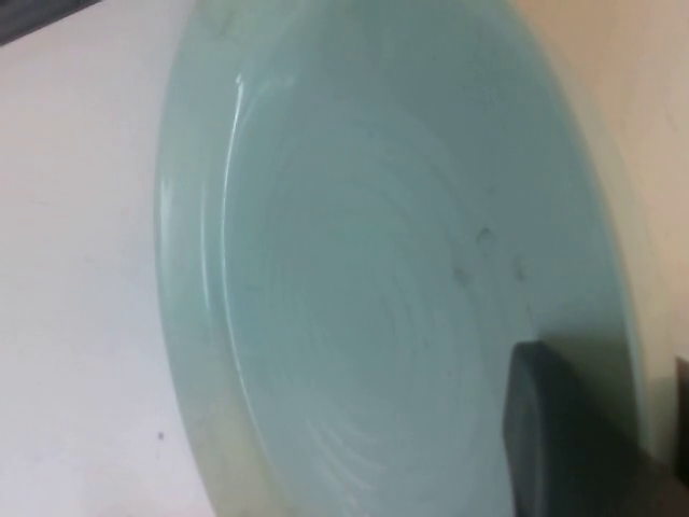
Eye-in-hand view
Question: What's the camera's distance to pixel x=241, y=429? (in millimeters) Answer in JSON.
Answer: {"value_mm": 214}

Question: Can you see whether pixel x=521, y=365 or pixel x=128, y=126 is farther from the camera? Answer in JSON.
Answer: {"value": "pixel x=128, y=126"}

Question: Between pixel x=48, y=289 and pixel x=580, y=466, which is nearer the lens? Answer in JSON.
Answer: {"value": "pixel x=580, y=466"}

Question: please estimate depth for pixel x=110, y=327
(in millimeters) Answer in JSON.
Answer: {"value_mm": 285}

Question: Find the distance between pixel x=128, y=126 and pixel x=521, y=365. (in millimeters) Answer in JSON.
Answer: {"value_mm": 207}

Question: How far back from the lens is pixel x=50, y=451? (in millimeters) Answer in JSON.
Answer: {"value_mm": 319}

